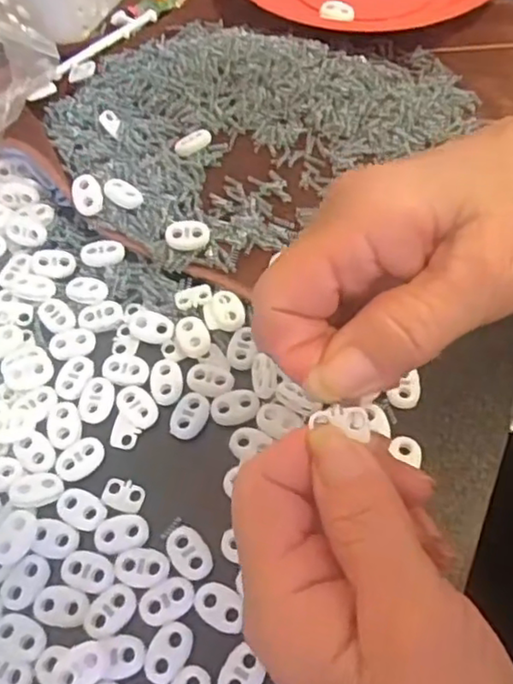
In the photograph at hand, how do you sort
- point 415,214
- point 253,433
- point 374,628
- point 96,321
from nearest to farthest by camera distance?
point 374,628
point 415,214
point 253,433
point 96,321

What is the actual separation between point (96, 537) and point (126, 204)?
17.2 cm

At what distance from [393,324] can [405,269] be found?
19mm

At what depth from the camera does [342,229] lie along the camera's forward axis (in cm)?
18.5

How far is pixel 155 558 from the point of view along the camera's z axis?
10.39 inches

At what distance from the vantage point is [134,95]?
1.307 ft

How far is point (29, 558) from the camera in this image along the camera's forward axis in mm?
267

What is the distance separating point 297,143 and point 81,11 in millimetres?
191

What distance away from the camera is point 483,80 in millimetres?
387

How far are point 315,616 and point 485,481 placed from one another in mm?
135

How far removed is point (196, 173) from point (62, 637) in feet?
0.80

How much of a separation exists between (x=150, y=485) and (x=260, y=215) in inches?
6.10

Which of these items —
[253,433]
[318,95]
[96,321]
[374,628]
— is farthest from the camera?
[318,95]

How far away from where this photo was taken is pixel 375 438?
0.20 metres

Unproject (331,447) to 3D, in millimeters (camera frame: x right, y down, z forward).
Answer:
(22, 31, 188)

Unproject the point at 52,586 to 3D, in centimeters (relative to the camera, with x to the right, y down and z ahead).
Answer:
(-8.4, 10.0, 26.2)

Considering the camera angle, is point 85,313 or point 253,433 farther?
point 85,313

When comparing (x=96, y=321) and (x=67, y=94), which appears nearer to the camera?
(x=96, y=321)

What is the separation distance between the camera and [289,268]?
0.19m

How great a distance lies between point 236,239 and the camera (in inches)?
13.21

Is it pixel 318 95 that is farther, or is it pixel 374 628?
pixel 318 95

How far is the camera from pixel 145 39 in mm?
420

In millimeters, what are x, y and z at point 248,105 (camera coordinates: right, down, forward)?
(-5, -141, 383)
